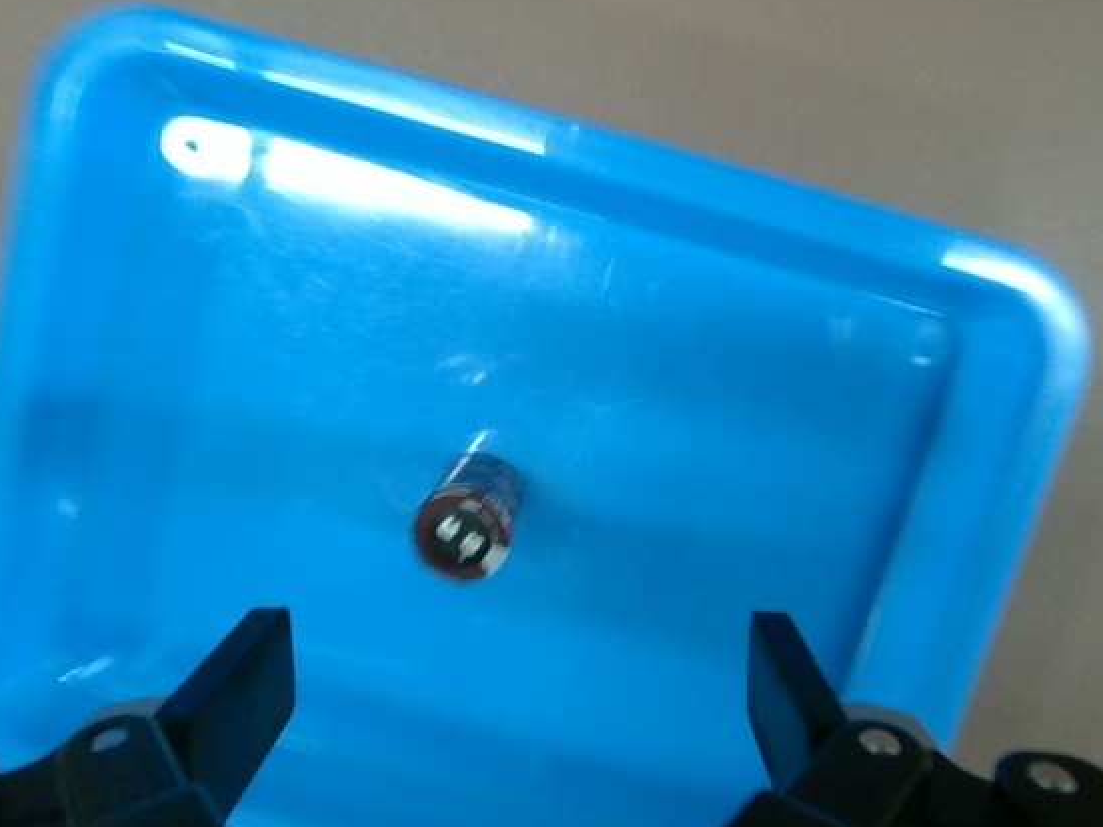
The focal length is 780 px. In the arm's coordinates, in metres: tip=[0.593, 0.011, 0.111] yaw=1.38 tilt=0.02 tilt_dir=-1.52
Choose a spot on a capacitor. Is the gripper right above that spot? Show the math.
Capacitor: at (467, 513)
Spot straight below the gripper: (546, 509)
Gap right in the picture ≈ -0.021 m
Gap up in the picture ≈ 0.010 m
Picture right, in the arm's axes = (cos(yaw), sin(yaw)) = (cos(1.38), sin(1.38)) = (0.190, 0.982)
Picture up, in the arm's axes = (-sin(yaw), cos(yaw)) = (-0.982, 0.190)
Move = gap right · picture right + gap up · picture up = -0.021 · (0.190, 0.982) + 0.010 · (-0.982, 0.190) = (-0.014, -0.019) m
New position = tip + move = (0.593, 0.011) + (-0.014, -0.019) = (0.579, -0.008) m
Distance to move = √((-0.014)² + (-0.019)²) = 0.024 m
Lined up (within 0.02 m)? 0.024 ≥ 0.02, so no
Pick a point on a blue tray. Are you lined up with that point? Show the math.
Blue tray: at (303, 273)
Spot straight below the gripper: (546, 509)
Gap right in the picture ≈ -0.081 m
Gap up in the picture ≈ 0.084 m
Picture right, in the arm's axes = (cos(yaw), sin(yaw)) = (cos(1.38), sin(1.38)) = (0.190, 0.982)
Picture up, in the arm's axes = (-sin(yaw), cos(yaw)) = (-0.982, 0.190)
Move = gap right · picture right + gap up · picture up = -0.081 · (0.190, 0.982) + 0.084 · (-0.982, 0.190) = (-0.098, -0.064) m
New position = tip + move = (0.593, 0.011) + (-0.098, -0.064) = (0.495, -0.053) m
Distance to move = √((-0.098)² + (-0.064)²) = 0.117 m
Lined up (within 0.02 m)? 0.117 ≥ 0.02, so no
